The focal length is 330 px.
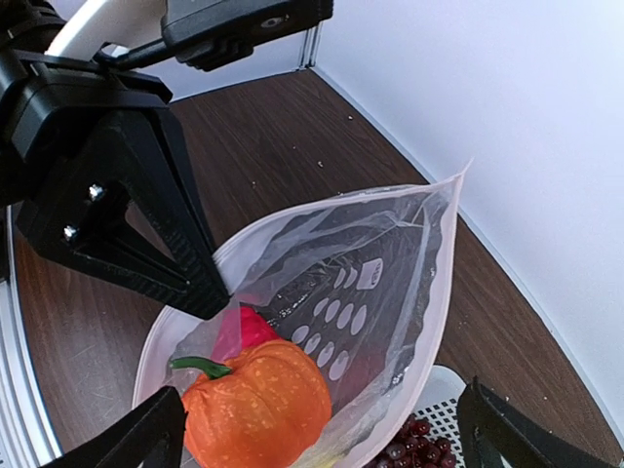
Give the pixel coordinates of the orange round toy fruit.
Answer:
[258,405]

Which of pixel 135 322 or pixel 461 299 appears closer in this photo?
pixel 135 322

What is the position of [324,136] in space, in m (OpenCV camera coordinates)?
(0.014, -0.178, 0.604)

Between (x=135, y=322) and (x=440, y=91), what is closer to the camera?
(x=135, y=322)

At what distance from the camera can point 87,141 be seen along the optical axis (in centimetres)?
8.1

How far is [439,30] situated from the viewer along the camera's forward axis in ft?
1.517

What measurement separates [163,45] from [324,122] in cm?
56.6

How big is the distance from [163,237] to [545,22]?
51.0cm

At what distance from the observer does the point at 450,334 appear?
0.431 metres

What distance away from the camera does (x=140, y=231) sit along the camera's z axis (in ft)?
1.425

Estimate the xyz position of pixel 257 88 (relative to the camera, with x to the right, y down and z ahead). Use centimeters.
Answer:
(-12.6, -30.8, 65.8)

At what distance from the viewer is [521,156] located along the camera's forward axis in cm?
44.1

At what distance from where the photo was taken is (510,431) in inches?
2.36

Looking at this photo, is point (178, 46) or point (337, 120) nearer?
point (178, 46)

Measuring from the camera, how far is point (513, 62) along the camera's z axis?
38.5 cm

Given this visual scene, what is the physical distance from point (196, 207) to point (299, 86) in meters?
0.650

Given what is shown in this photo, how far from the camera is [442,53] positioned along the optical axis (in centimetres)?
48.1

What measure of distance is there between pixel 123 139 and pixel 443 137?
22.52 inches
